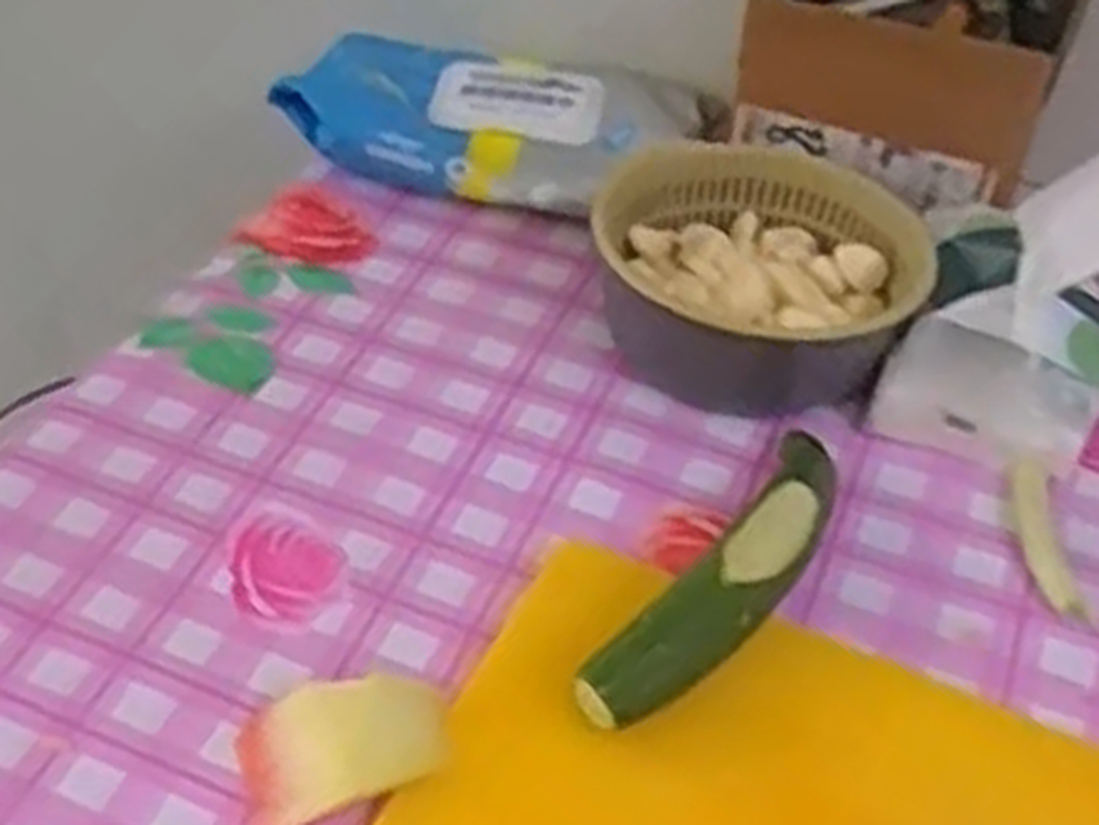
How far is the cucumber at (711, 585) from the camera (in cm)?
62.5
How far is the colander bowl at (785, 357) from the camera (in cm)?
75.7
